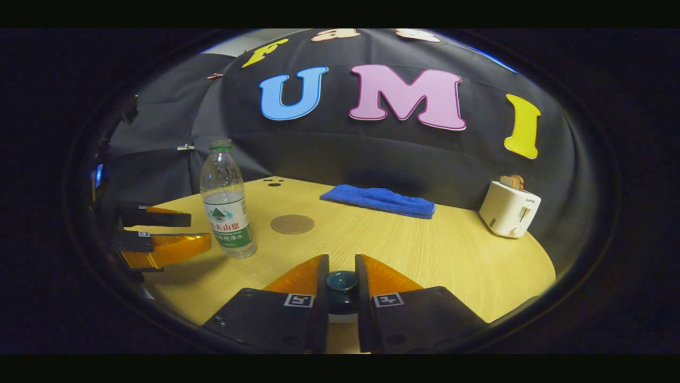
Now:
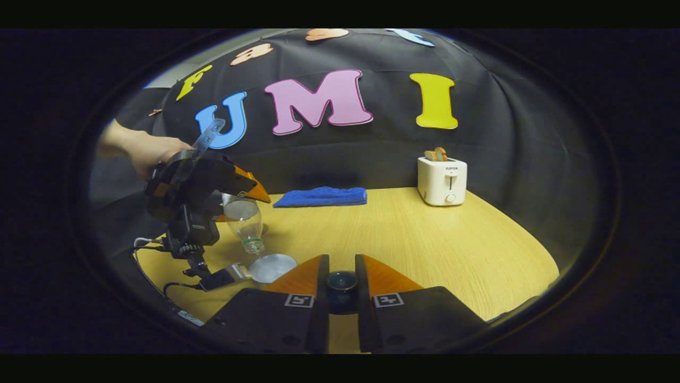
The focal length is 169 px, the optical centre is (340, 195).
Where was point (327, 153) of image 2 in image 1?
[404, 153]
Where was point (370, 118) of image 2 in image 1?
[463, 126]
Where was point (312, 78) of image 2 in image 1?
[408, 70]
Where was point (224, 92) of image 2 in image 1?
[302, 64]
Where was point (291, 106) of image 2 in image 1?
[379, 92]
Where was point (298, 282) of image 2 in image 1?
on the gripper
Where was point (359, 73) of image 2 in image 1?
[458, 78]
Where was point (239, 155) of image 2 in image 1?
[299, 131]
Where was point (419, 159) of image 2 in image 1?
[495, 183]
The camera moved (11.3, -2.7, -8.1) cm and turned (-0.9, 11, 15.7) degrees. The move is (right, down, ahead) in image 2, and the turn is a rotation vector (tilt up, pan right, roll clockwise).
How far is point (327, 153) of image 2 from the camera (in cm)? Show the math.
Same point in image 1: (404, 153)
Lens distortion: too large to triangulate
Depth ~ 64.4 cm
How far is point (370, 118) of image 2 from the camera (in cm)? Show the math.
Same point in image 1: (463, 126)
Lens distortion: too large to triangulate
Depth ~ 54.6 cm
